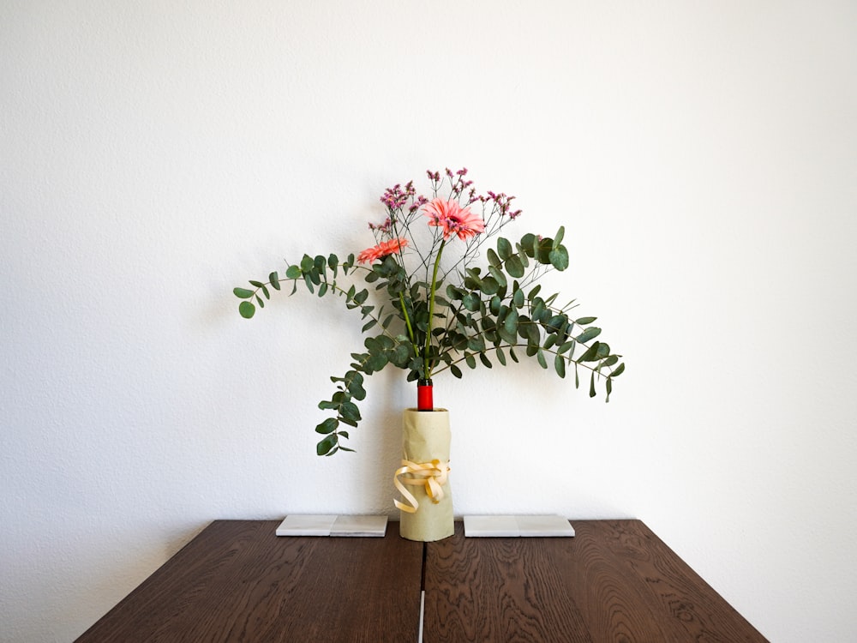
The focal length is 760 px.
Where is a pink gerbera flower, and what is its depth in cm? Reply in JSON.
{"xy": [453, 219], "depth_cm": 132.5}
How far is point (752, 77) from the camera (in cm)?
151.3
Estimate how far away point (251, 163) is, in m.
1.52
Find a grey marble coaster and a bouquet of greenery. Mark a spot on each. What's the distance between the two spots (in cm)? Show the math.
Grey marble coaster: pixel (332, 525), depth ~ 141.6 cm
Bouquet of greenery: pixel (446, 296), depth ~ 143.7 cm
Gap in the image plane ~ 48.1 cm
Depth gap = 143.7 - 141.6 = 2.1 cm
Distance = sqrt(gap in the image plane**2 + depth gap**2) = sqrt(48.1**2 + 2.1**2) = 48.1 cm
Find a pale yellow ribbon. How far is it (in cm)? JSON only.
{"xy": [421, 478], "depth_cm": 135.3}
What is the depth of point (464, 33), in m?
1.51
